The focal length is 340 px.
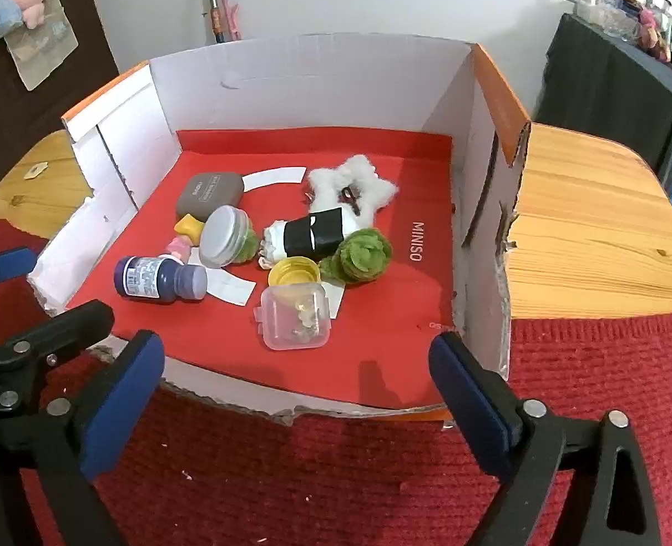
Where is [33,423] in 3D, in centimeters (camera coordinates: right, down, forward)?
(-6.7, 3.8, 5.0)

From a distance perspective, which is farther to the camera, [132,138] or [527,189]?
[527,189]

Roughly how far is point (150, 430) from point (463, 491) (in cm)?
16.5

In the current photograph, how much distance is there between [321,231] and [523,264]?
14.2 centimetres

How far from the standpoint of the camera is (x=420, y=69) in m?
0.208

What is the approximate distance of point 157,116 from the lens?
0.264m

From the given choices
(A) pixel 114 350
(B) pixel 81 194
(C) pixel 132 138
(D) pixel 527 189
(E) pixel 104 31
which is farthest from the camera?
(E) pixel 104 31

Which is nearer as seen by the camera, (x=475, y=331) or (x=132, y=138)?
(x=475, y=331)

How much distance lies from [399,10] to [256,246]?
1.114 metres

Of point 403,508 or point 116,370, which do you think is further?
point 403,508

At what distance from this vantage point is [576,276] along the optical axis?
20.2cm

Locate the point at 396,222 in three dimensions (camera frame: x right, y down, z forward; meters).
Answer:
(0.042, -0.034, 0.232)

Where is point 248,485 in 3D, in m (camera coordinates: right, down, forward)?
(-0.038, 0.105, 0.140)

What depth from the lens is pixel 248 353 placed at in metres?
0.179

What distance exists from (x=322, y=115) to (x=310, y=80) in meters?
0.031

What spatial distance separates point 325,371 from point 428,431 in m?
0.061

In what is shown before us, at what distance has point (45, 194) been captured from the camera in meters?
0.313

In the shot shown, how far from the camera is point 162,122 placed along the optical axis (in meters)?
0.272

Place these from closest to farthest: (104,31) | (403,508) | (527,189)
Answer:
(403,508) → (527,189) → (104,31)

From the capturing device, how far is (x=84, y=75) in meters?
0.962

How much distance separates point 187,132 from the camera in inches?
11.17

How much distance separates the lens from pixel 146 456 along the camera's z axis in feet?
0.478

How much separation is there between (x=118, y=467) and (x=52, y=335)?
0.321 feet
